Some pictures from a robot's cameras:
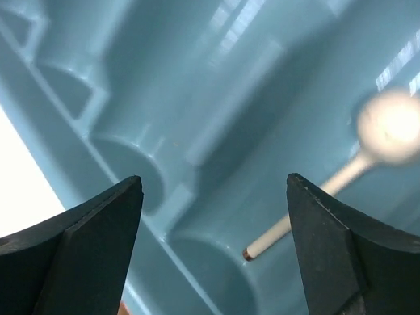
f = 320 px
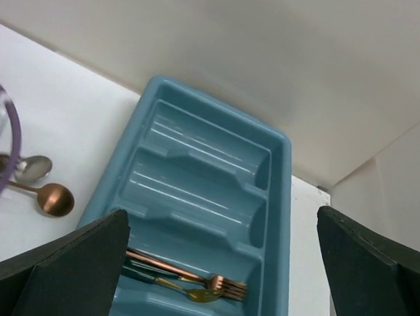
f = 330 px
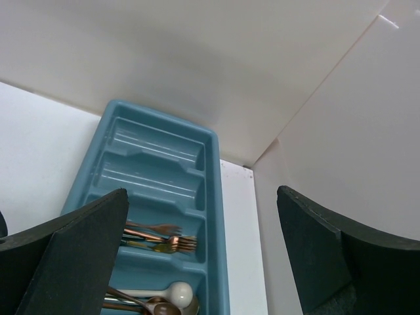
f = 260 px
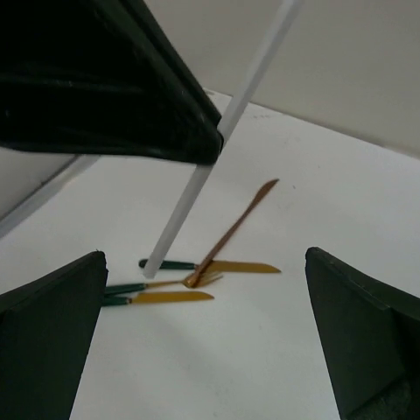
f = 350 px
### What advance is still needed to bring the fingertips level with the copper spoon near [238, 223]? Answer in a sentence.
The along-axis distance from the fingertips to the copper spoon near [238, 223] works out to 8.8 inches.

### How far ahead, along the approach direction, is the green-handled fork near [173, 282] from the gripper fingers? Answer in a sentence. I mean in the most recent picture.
Looking down the gripper's axis, the fingertips are behind the green-handled fork near [173, 282] by 5.7 inches.

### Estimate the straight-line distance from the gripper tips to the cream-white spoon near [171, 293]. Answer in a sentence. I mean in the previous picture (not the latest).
The straight-line distance between the gripper tips and the cream-white spoon near [171, 293] is 15.1 inches.

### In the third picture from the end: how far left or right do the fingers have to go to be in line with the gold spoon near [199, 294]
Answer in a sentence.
The side-to-side move that centers the gripper on the gold spoon near [199, 294] is 1.8 inches left.

